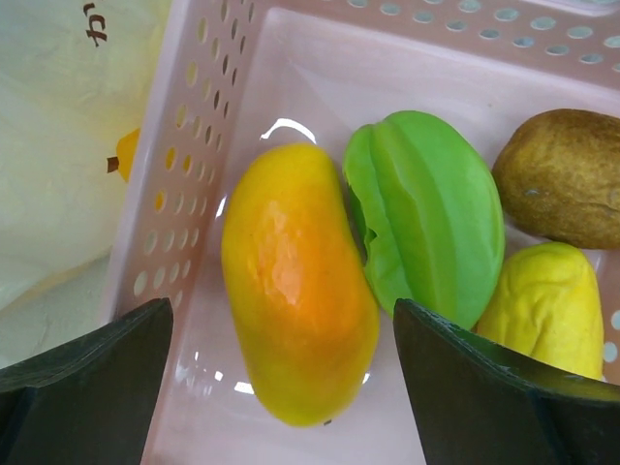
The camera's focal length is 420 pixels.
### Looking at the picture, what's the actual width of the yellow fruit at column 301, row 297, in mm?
55 mm

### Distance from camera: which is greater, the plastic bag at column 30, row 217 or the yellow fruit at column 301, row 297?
the yellow fruit

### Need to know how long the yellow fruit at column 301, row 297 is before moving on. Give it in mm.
112 mm

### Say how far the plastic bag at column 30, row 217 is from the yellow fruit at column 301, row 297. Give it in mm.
93 mm

